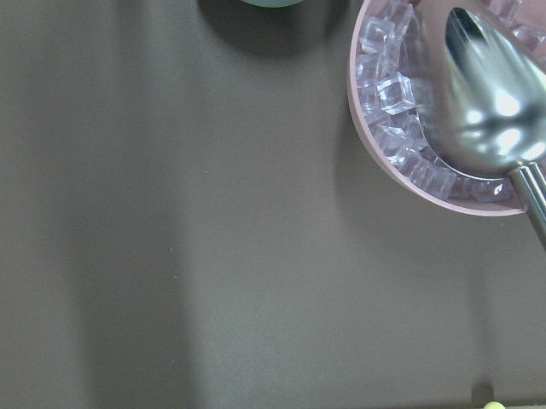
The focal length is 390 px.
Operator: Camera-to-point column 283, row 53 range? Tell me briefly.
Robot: The depth is 35.7 centimeters.
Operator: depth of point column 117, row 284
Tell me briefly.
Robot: Close to 35.0 centimeters.
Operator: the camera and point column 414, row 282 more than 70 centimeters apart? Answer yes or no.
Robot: No.
